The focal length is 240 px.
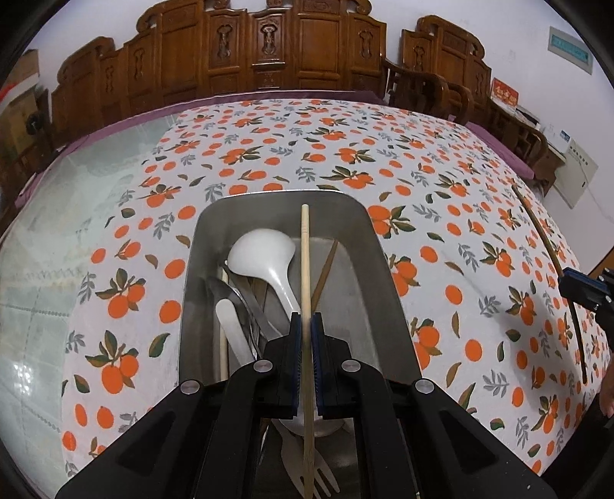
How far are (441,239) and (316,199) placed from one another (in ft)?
0.509

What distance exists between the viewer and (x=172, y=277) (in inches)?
7.30

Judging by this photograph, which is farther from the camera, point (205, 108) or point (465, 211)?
point (205, 108)

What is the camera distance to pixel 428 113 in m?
0.640

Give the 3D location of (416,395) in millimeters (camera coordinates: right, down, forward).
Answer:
(36, 43, 61)

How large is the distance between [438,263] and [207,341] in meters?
0.217

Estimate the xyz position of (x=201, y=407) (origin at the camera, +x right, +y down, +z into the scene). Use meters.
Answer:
(-0.034, 0.047, 0.060)

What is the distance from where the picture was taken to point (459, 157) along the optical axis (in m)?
0.379

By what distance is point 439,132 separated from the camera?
0.458 metres

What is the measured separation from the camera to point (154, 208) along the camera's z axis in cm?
23.6

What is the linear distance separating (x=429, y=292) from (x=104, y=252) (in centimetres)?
34.2

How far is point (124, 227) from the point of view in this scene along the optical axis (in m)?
0.218

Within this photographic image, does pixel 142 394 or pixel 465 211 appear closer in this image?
pixel 142 394

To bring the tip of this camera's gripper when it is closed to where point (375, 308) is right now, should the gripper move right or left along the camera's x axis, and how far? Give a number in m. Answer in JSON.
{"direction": "right", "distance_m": 0.050}

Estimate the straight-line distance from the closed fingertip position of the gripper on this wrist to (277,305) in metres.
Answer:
0.050

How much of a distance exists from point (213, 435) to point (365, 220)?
0.520ft

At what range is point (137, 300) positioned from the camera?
0.554 feet

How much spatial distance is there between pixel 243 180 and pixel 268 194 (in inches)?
4.51

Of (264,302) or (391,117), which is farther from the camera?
(391,117)

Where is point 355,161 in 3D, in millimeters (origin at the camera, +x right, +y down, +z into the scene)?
(70, -142, 311)

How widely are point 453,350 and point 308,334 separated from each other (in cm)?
13.5

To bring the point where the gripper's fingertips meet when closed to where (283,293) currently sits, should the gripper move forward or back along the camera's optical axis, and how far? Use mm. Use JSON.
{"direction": "forward", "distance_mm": 23}

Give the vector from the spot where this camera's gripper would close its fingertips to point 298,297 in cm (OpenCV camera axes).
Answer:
(-0.6, -0.7, 4.7)

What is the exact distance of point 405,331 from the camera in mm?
122

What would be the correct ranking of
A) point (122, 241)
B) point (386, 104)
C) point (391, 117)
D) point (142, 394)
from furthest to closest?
point (386, 104), point (391, 117), point (122, 241), point (142, 394)

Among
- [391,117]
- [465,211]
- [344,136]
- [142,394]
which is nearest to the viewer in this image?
[142,394]

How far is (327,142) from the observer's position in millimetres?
343
